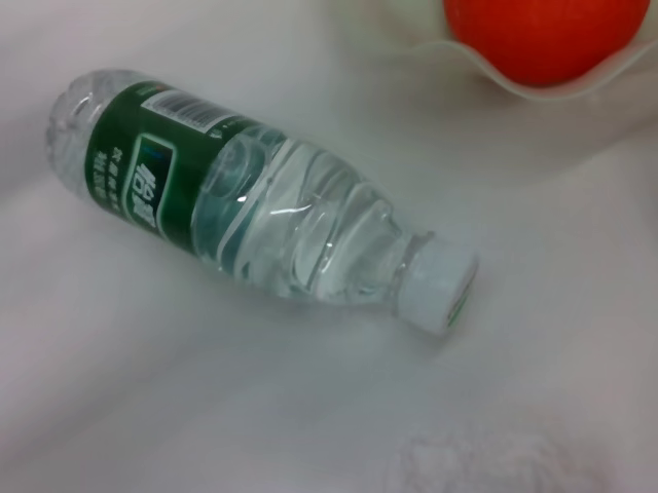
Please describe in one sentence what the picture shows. A clear plastic bottle with a green label and a white cap lies on its side on a white surface, near a pale, wavy-rimmed dish containing a rounded red object.
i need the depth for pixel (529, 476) 22 centimetres
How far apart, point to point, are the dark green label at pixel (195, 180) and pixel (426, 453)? 13 centimetres
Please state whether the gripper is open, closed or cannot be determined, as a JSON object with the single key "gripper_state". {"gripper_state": "cannot be determined"}
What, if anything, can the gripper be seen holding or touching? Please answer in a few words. Nothing that can be seen.
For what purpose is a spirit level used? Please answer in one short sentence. A spirit level is used to check whether a surface is horizontal or vertical.
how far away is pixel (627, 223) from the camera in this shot 25 centimetres
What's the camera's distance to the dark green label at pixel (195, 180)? 22 centimetres
